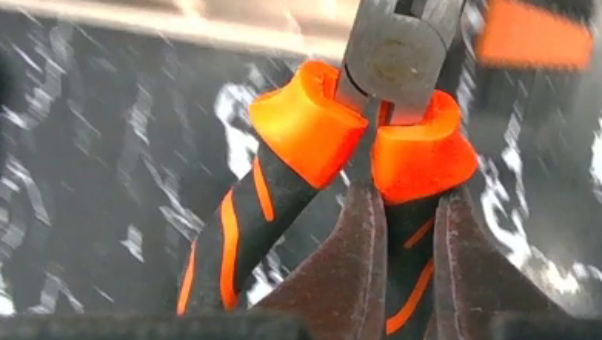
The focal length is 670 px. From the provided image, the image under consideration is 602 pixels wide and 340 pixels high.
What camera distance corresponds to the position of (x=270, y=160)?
128 millimetres

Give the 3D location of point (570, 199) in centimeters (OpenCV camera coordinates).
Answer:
(12.2, 1.4, 29.1)

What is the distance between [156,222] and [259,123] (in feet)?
0.896

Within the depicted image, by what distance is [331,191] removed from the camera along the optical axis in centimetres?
34.2

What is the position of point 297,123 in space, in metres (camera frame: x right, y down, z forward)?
(0.000, -0.008, 0.122)

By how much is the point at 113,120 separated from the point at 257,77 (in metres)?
0.092

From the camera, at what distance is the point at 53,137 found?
0.413 meters

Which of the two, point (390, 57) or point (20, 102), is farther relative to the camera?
point (20, 102)

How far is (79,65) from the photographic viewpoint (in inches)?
15.78

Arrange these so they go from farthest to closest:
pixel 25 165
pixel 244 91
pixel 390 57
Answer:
pixel 25 165
pixel 244 91
pixel 390 57

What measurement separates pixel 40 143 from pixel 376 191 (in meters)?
0.329

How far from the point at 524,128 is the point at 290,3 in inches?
5.18

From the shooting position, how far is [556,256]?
0.296 metres

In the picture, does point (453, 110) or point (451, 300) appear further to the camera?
point (453, 110)

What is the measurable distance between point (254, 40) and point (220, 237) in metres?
0.109

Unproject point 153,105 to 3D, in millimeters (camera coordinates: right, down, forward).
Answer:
(-78, -36, 382)

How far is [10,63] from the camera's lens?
0.422 meters

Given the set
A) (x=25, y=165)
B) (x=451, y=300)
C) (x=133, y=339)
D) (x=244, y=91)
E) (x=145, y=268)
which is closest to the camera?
(x=133, y=339)

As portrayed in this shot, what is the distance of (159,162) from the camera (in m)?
0.384

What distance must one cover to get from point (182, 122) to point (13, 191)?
12.2 centimetres

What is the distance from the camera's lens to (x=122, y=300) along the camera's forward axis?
0.402 meters

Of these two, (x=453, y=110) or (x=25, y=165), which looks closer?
(x=453, y=110)

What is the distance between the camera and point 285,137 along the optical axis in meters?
0.123
